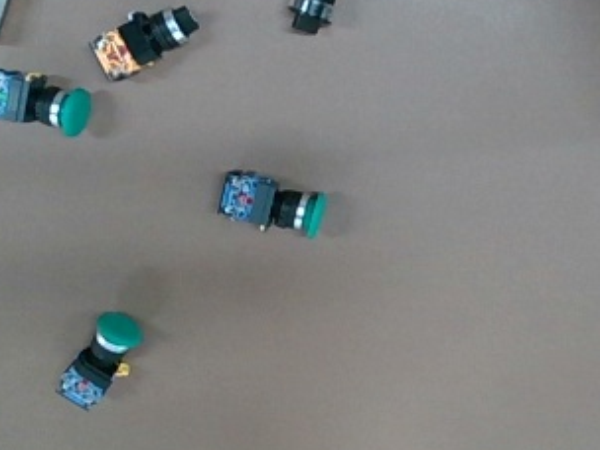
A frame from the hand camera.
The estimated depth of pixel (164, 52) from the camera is 23.0 in.
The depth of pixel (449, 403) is 25.5 in.
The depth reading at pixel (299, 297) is 25.0 in.
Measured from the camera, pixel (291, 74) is 23.3 in away.
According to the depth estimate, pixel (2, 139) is 24.5 in from the camera.
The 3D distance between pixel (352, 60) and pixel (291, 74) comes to 1.9 in.
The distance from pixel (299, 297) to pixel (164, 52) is 8.7 in.
